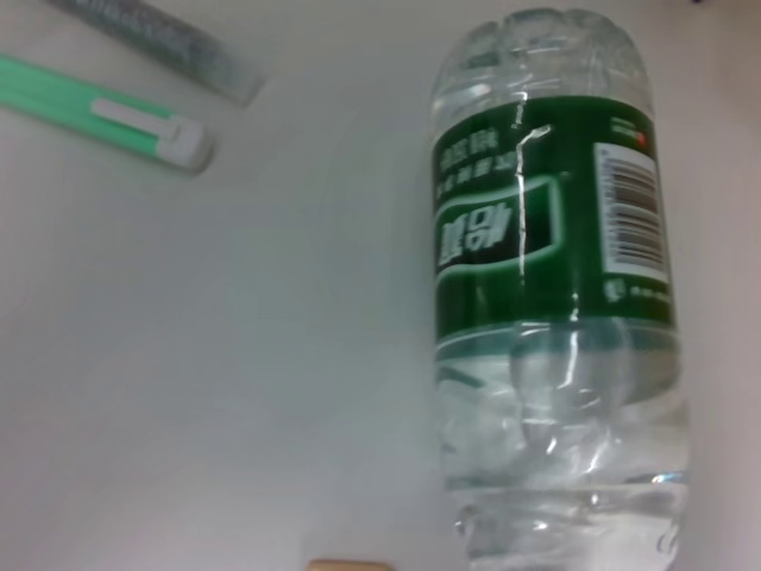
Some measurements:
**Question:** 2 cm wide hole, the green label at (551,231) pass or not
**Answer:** No.

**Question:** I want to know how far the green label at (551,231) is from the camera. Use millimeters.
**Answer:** 164 mm.

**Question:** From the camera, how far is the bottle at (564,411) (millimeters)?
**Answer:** 156 mm.

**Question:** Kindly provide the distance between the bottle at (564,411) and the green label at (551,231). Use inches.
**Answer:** 1.6 in.

